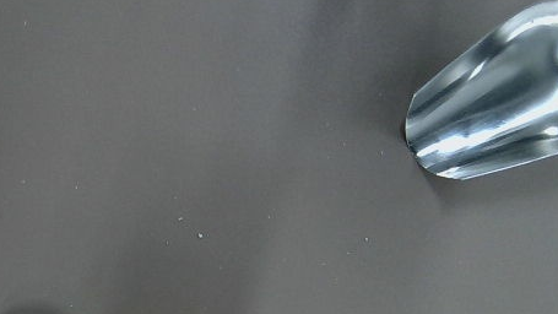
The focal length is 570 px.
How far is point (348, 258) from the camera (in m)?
0.40
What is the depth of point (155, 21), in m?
0.43
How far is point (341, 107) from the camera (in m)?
0.41
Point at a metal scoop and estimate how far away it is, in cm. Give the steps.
Position in the image: (526, 96)
Edge pixels: (496, 28), (534, 159)
Apparent span = sqrt((534 - 496)**2 + (159 - 28)**2) = 136 px
Actual span ~ 9.2 cm
Distance from the camera = focal length * actual span / apparent span = 570 * 9.2 / 136 = 38.6 cm
